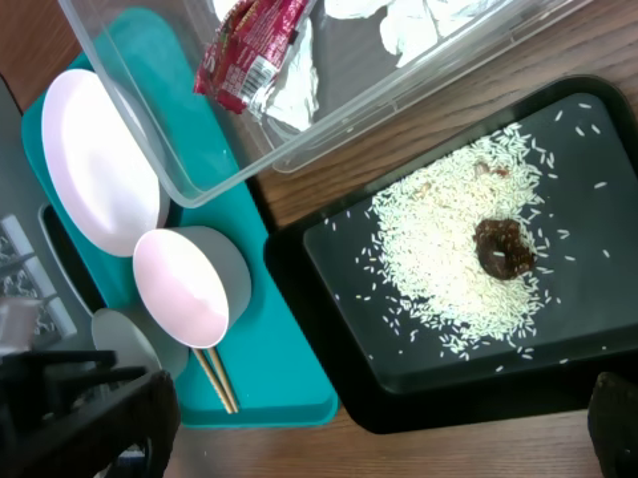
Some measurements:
From the wrist camera view, how far is the small white cup seen at (x=192, y=272) from the fingertips? Use a full sentence.
The small white cup seen at (x=192, y=272) is located 0.369 m from the end effector's fingertips.
Gripper needs to go left or right to reach the teal tray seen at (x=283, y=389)? Tell me briefly.
Measured against the claw, the teal tray lies left.
depth from camera for the teal tray
Use a full sentence.
From the viewpoint of this photo, the teal tray is 0.452 m away.
